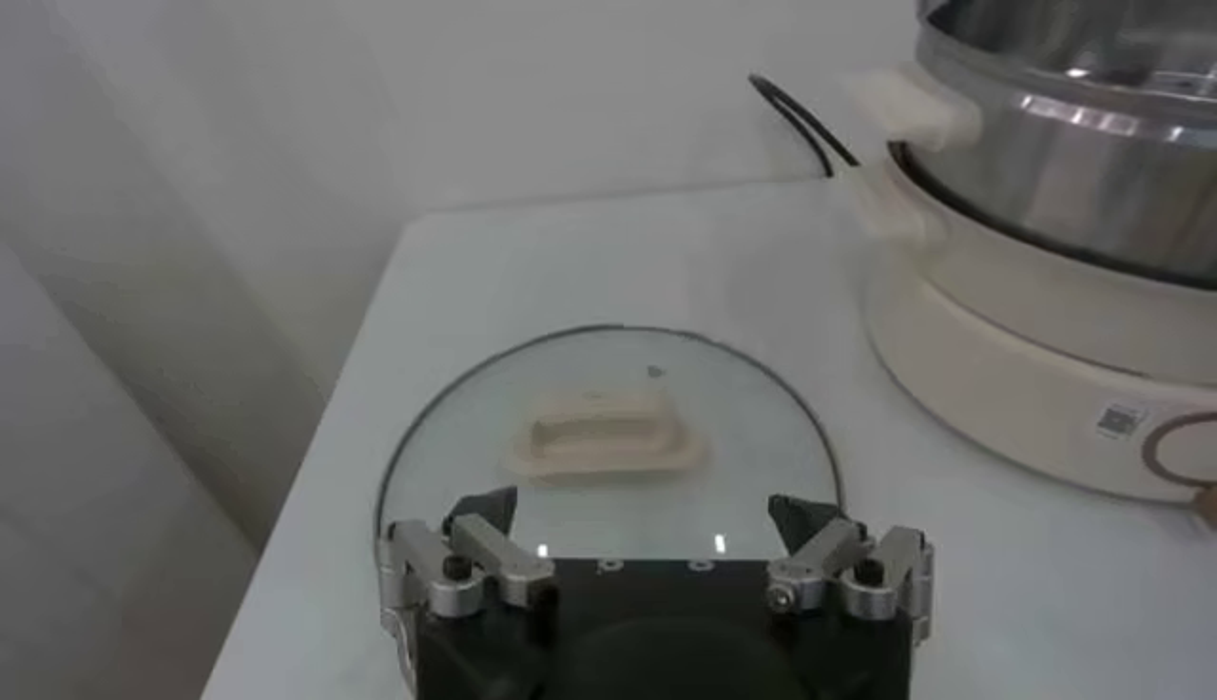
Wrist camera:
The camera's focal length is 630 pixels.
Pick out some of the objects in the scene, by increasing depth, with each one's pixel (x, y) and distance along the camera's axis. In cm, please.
- metal steamer pot: [1096, 143], 26.3 cm
- white electric cooker: [1044, 286], 30.6 cm
- glass pot lid: [613, 442], 36.7 cm
- black power cord: [788, 107], 59.9 cm

